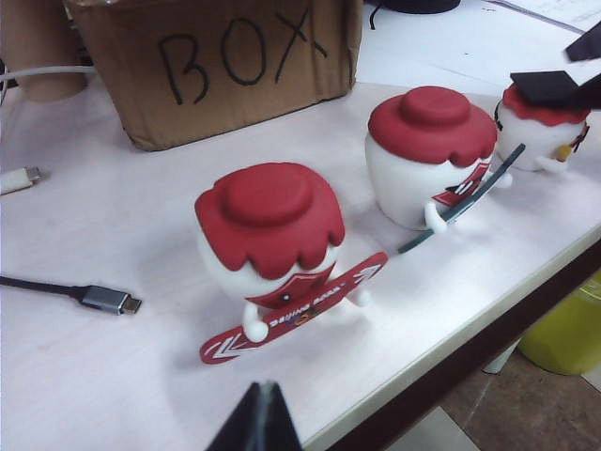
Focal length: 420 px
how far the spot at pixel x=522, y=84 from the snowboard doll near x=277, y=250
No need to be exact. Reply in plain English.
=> The spot at pixel x=522, y=84 and the snowboard doll near x=277, y=250 are 20 centimetres apart.
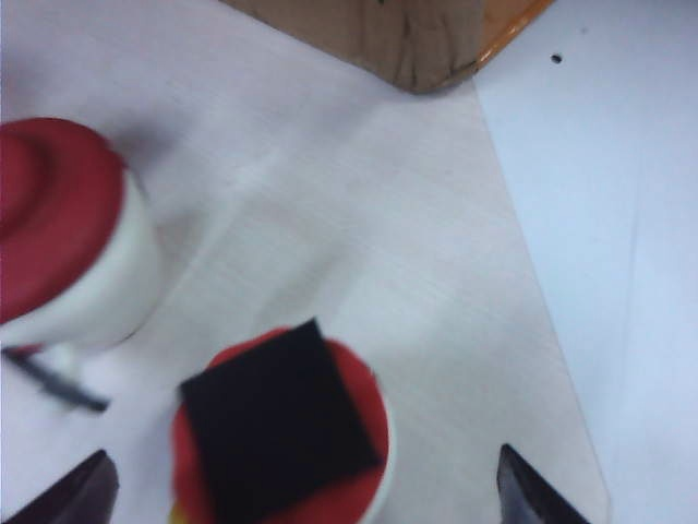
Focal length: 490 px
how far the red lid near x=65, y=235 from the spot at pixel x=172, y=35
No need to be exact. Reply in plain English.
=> The red lid near x=65, y=235 and the spot at pixel x=172, y=35 are 17 centimetres apart.
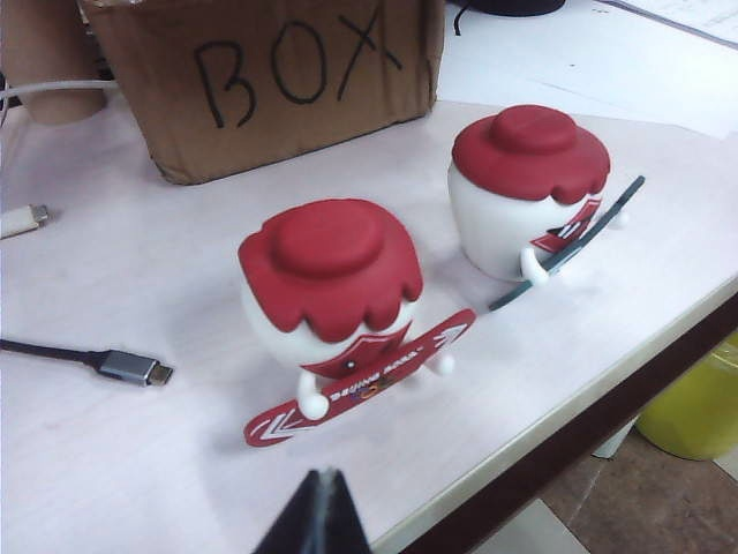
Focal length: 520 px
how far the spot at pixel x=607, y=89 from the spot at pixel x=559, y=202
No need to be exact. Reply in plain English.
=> The spot at pixel x=607, y=89 and the spot at pixel x=559, y=202 are 23 centimetres apart.
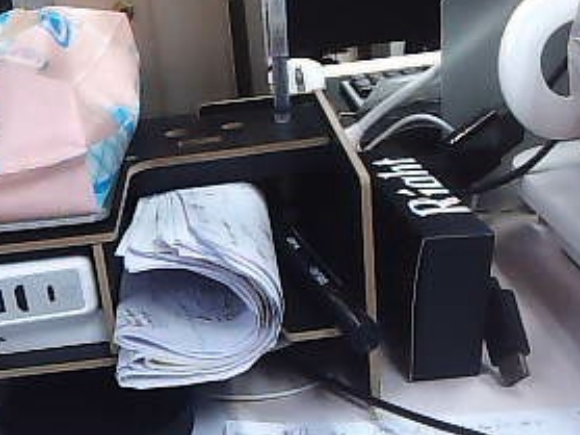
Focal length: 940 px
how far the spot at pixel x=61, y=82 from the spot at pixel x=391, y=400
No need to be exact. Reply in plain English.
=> The spot at pixel x=61, y=82 and the spot at pixel x=391, y=400 are 23 centimetres apart.
